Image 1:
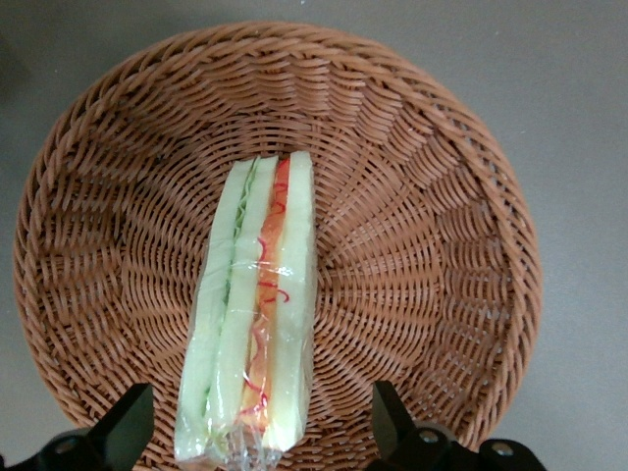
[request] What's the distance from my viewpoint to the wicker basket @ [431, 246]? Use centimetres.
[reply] Depth: 23.6 centimetres.
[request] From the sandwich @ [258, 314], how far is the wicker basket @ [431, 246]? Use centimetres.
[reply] Roughly 12.5 centimetres.
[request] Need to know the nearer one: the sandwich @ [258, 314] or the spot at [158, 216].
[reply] The sandwich @ [258, 314] is nearer the lens.
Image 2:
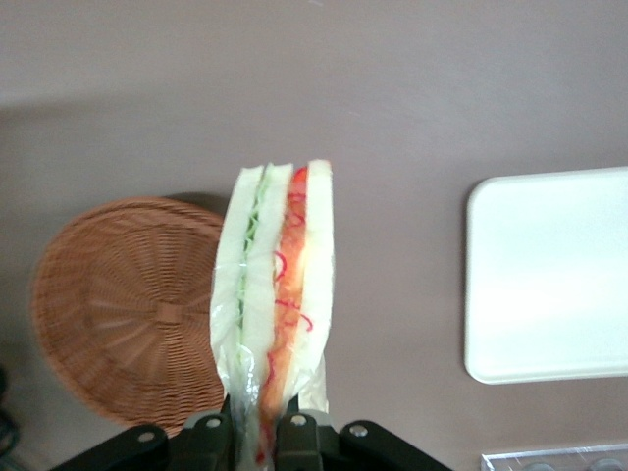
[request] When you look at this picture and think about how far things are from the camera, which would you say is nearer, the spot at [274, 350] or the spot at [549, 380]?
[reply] The spot at [274, 350] is closer.
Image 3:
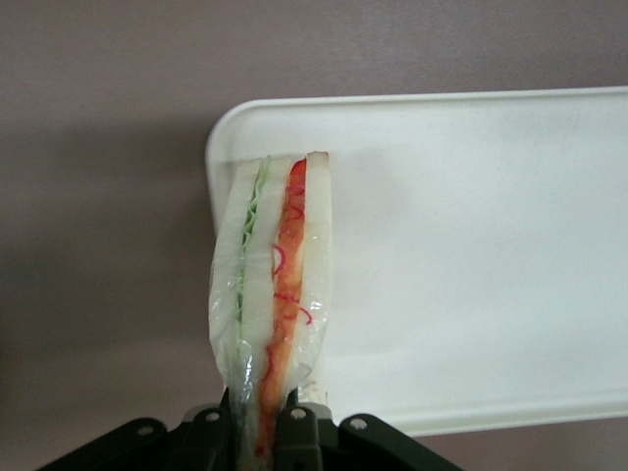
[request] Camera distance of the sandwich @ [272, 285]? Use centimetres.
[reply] Close to 14.2 centimetres.
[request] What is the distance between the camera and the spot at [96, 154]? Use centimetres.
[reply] 23.2 centimetres.
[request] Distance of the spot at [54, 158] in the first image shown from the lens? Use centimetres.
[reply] Maybe 19.7 centimetres.
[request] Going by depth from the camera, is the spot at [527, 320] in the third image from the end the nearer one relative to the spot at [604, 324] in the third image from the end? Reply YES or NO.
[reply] YES.
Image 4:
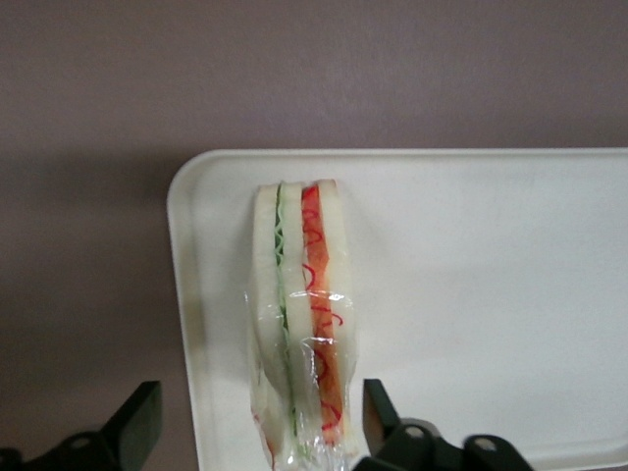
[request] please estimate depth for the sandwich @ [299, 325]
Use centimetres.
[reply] The depth is 17.8 centimetres.
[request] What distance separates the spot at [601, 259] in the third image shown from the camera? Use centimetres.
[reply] It's 28.9 centimetres away.
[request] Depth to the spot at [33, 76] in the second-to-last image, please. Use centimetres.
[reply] I'd estimate 21.4 centimetres.
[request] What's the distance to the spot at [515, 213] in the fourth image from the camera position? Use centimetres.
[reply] I'd say 26.8 centimetres.
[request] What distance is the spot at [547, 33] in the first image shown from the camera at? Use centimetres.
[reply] 22.4 centimetres or so.
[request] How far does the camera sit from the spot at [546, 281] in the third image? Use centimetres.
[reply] Roughly 29.1 centimetres.
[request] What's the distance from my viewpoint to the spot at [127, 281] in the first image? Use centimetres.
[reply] Approximately 25.6 centimetres.
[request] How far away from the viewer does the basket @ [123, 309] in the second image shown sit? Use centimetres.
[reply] The depth is 46.9 centimetres.
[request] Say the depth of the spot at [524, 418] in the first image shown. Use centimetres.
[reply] I'd say 27.4 centimetres.
